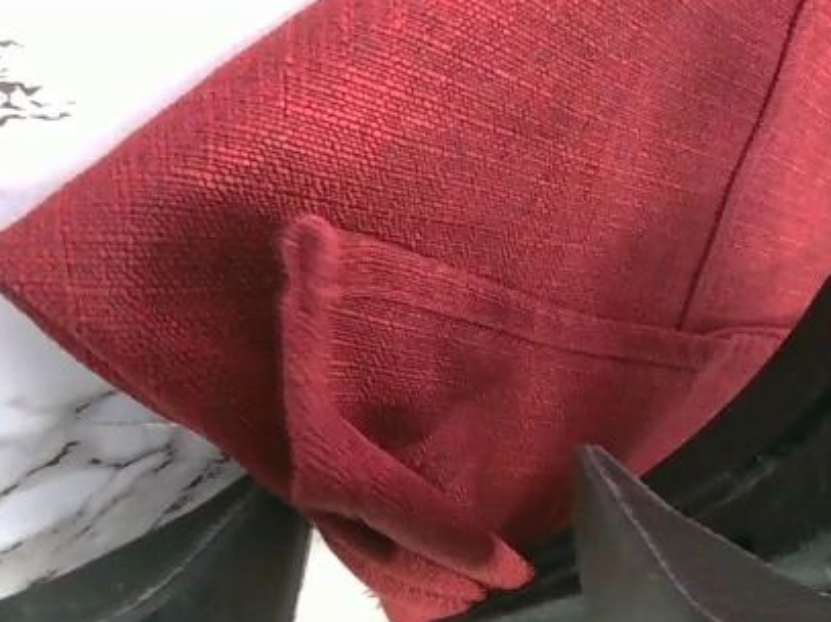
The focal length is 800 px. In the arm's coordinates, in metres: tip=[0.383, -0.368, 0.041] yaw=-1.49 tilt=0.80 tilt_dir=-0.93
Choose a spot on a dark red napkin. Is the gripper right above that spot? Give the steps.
Dark red napkin: pixel (498, 215)
Going straight down, the gripper lands at: (409, 444)
Offset right in the picture ~ 0.024 m
Offset up in the picture ~ 0.040 m
Picture right, in the arm's axes = (cos(yaw), sin(yaw)) = (cos(-1.49), sin(-1.49)) = (0.081, -0.997)
Picture up, in the arm's axes = (-sin(yaw), cos(yaw)) = (0.997, 0.081)
Move = offset right * picture right + offset up * picture up = 0.024 * (0.081, -0.997) + 0.040 * (0.997, 0.081) = (0.042, -0.021) m
New position = tip + move = (0.383, -0.368) + (0.042, -0.021) = (0.425, -0.389) m
Distance to move = sqrt(0.042**2 + (-0.021)**2) = 0.047 m
Lined up (within 0.02 m)? 0.047 >= 0.02, so no
